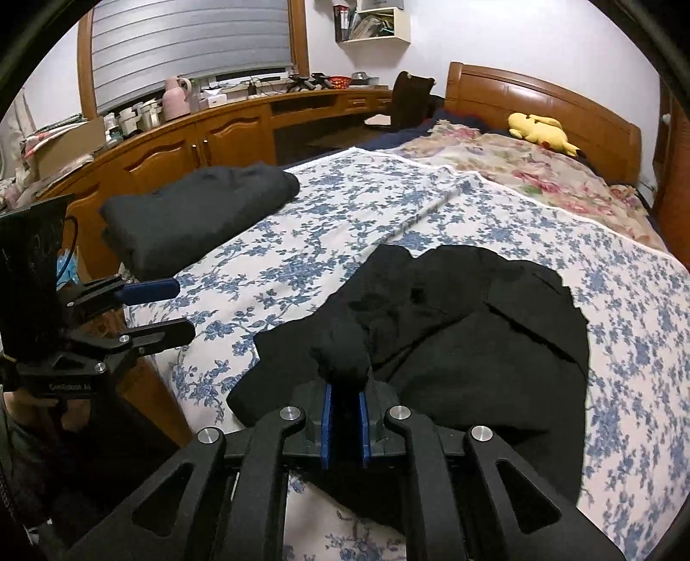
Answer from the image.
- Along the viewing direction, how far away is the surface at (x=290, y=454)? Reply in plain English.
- Looking through the camera, the surface at (x=290, y=454) is about 6.3 centimeters away.
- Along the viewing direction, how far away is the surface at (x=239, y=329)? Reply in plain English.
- Looking through the camera, the surface at (x=239, y=329) is about 27.9 centimeters away.
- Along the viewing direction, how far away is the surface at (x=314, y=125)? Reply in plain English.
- Looking through the camera, the surface at (x=314, y=125) is about 128.0 centimeters away.
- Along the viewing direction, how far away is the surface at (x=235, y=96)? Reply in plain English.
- Looking through the camera, the surface at (x=235, y=96) is about 112.5 centimeters away.
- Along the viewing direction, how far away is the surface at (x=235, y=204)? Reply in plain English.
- Looking through the camera, the surface at (x=235, y=204) is about 46.1 centimeters away.
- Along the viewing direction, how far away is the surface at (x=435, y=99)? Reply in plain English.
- Looking through the camera, the surface at (x=435, y=99) is about 133.2 centimeters away.
